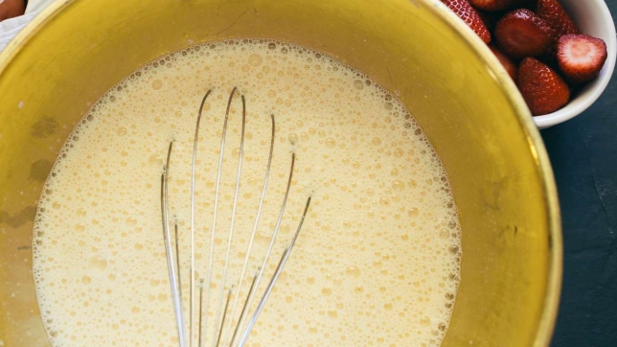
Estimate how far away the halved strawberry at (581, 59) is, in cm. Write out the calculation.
Edge pixels: (555, 56), (607, 56)
Physical size ≈ 2.6 cm
Size in the image = 607 - 555 = 52 px
Focal length ≈ 960 px
Distance from the camera = focal length * physical size / size in the image = 960 * 2.6 / 52 = 48.0 cm
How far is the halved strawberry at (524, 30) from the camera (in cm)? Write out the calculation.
Edge pixels: (493, 34), (555, 34)
Physical size ≈ 3.2 cm
Size in the image = 555 - 493 = 62 px
Distance from the camera = focal length * physical size / size in the image = 960 * 3.2 / 62 = 49.5 cm
